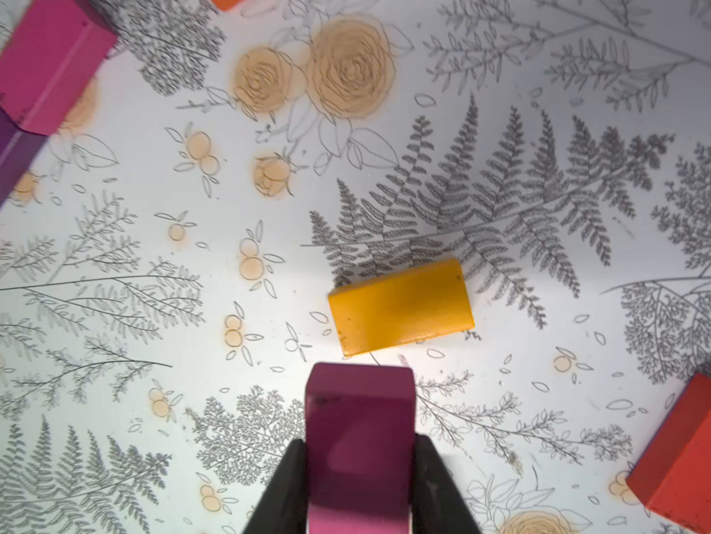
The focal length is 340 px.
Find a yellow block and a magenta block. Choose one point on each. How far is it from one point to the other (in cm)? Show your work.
Yellow block: at (407, 306), depth ≈ 15.0 cm
Magenta block: at (61, 42), depth ≈ 15.3 cm
Gap across the image ≈ 19.2 cm
Depth gap = 15.3 - 15.0 = 0.3 cm
Total distance = √(gap across the image² + depth gap²) = √(19.2² + 0.3²) = 19.2 cm
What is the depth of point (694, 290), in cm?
14.8
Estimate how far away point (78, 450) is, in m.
0.201
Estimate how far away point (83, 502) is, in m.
0.206
